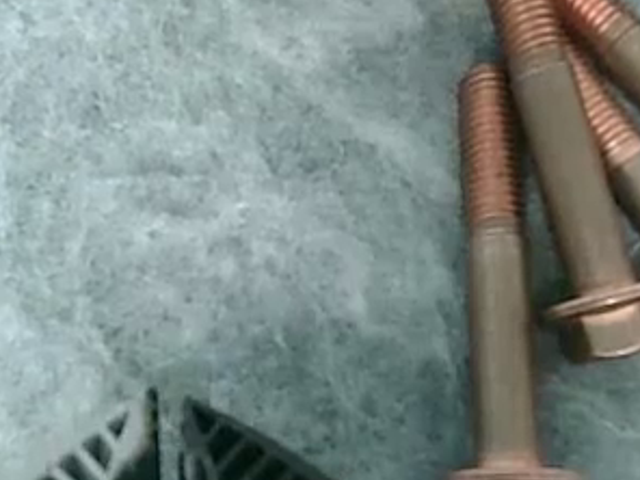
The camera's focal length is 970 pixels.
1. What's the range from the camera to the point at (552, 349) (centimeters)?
15.0
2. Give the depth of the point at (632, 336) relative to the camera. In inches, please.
5.4
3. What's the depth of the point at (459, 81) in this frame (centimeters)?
16.5
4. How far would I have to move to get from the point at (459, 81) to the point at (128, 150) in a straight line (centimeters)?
5.6
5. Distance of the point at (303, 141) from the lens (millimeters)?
161
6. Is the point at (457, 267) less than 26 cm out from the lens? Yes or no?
yes
